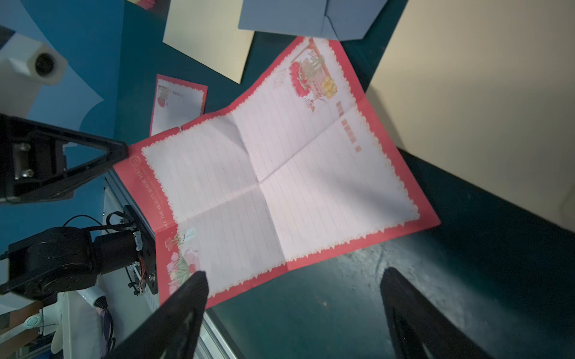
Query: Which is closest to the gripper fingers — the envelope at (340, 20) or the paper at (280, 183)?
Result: paper
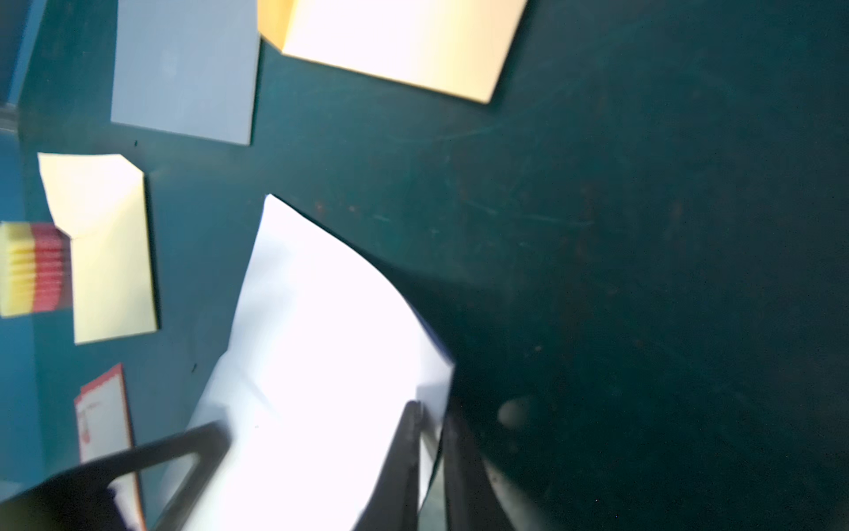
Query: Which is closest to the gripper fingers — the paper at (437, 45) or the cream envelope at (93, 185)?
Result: paper
